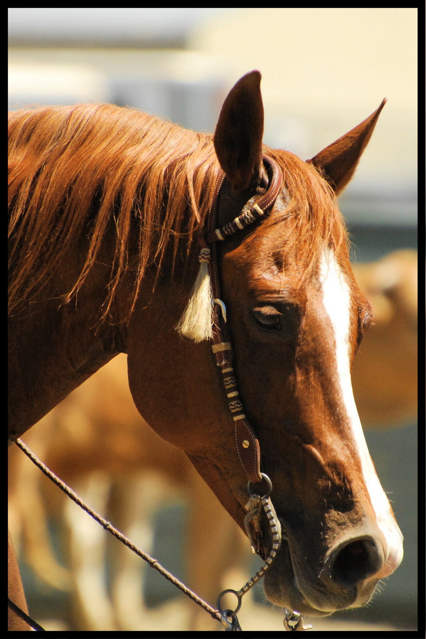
Depth to the horse @ (269,308), please. 116.0 centimeters
Along the viewing direction, how far away is the horsehair tassel @ (199,303)? 118.4 centimeters
Depth reading at the point at (100,121)? 128.1 centimeters
Straight-line distance, the point at (344,335) to the horse @ (269,308)? 10.1 centimeters
camera to the bridle @ (235,408) distance pls 118.3 centimeters
Give me the direct distance from the bridle @ (235,408) to the horsehair tassel @ (199,303). 14.1 centimeters
The point at (356,514) and the point at (100,121): distance? 62.9 centimeters
